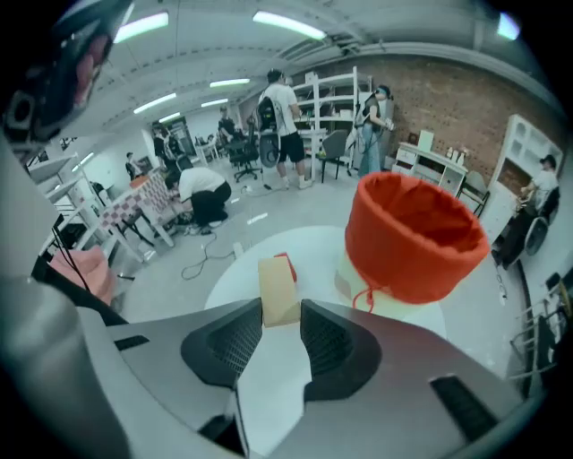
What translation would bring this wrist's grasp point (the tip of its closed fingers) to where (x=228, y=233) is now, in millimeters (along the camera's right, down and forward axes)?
(-564, -41, 1238)

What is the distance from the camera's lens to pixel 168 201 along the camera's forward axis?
1388 mm

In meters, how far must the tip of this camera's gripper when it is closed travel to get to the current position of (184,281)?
1.23

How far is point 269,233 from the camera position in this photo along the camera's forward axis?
129.2 cm

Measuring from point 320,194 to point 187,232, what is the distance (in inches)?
68.24

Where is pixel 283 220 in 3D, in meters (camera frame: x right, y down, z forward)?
(-0.004, -0.131, 1.427)

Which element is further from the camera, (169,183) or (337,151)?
(337,151)

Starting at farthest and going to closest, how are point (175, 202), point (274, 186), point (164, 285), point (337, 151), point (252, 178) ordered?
1. point (252, 178)
2. point (274, 186)
3. point (337, 151)
4. point (175, 202)
5. point (164, 285)

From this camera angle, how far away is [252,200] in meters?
1.82

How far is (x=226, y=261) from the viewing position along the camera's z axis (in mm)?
1078

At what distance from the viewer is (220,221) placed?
4.833ft

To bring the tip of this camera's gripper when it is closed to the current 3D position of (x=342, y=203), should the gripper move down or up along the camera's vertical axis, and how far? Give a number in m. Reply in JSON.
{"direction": "up", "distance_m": 0.399}

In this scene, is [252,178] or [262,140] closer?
[262,140]

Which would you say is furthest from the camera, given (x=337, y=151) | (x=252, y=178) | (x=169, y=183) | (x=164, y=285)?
(x=252, y=178)

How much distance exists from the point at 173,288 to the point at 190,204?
80.3 centimetres

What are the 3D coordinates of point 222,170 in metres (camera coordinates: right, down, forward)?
(-1.626, -1.638, 3.224)

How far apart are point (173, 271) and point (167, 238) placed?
39.7 centimetres

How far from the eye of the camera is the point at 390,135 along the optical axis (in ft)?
6.03

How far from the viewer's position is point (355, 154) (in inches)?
86.52

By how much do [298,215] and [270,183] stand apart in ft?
3.39

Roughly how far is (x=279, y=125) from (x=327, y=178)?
115.0 cm

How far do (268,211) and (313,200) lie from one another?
0.59 meters

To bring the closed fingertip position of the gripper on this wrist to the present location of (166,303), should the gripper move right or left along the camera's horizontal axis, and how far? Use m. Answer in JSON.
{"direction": "left", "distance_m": 0.928}

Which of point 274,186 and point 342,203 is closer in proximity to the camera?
point 342,203

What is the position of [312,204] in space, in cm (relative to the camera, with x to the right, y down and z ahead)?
(35.3, -33.3, 158.8)

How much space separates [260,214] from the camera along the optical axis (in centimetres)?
154.5

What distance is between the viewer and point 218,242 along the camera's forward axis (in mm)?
1259
